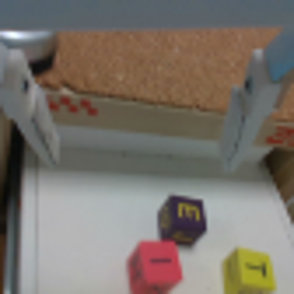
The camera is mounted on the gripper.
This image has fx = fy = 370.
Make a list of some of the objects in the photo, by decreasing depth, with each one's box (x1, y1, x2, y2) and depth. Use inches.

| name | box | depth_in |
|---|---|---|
| brown cork board | [38, 28, 280, 112] | 14.2 |
| dark purple letter cube | [158, 196, 206, 245] | 13.4 |
| yellow letter cube | [224, 248, 276, 294] | 13.1 |
| red letter cube | [126, 242, 182, 294] | 11.8 |
| silver metal object | [0, 32, 56, 63] | 10.3 |

